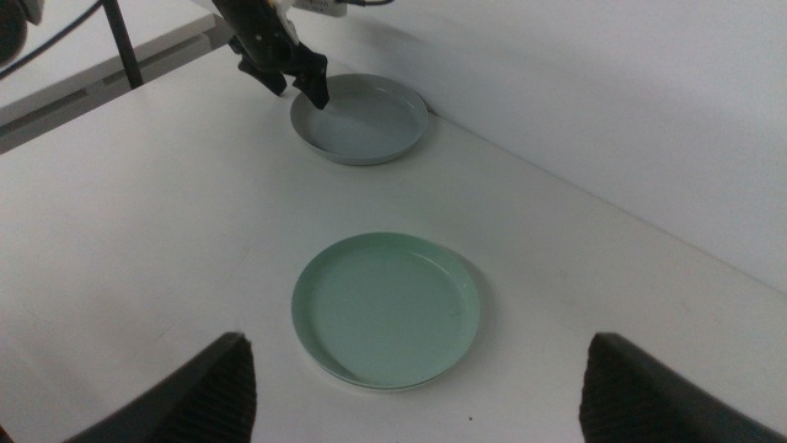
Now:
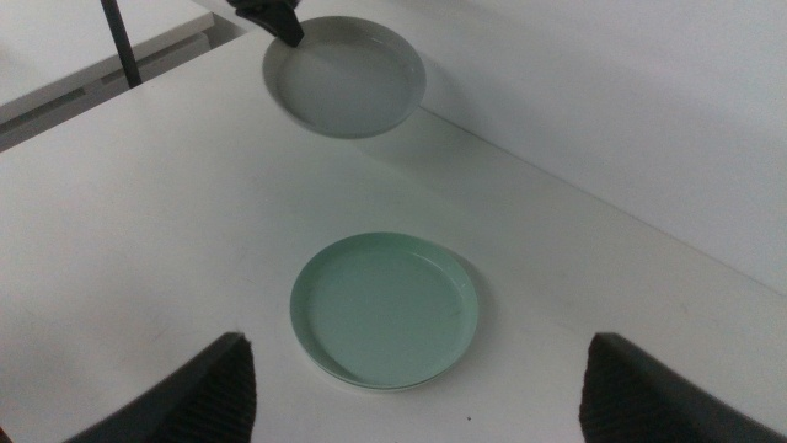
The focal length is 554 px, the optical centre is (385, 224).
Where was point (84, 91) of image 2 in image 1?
[85, 92]
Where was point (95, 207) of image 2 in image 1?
[96, 207]
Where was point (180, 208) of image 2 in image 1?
[181, 209]
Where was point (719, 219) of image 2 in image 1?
[722, 219]
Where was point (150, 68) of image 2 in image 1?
[151, 69]
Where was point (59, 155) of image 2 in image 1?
[61, 156]
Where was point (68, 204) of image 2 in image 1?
[69, 205]
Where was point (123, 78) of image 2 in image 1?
[124, 79]
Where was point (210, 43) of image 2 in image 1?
[211, 44]
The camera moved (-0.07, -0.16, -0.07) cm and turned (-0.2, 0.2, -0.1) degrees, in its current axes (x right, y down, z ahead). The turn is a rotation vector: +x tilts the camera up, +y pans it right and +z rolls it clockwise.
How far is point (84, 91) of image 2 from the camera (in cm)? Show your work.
Match in image 1: (85, 92)
Lens distortion: small
Corrected for the turn = (85, 92) rotated by (0.2, -0.2, 0.1) degrees = (82, 89)
Disparity in x = 82 - 84 = -2 px, too small to triangulate
Estimated depth: about 85.5 cm
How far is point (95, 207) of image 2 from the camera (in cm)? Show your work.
Match in image 1: (96, 207)
Lens distortion: small
Corrected for the turn = (96, 207) rotated by (0.2, -0.2, 0.1) degrees = (94, 205)
Disparity in y = 205 - 207 = -2 px, too small to triangulate
Estimated depth: about 63.5 cm
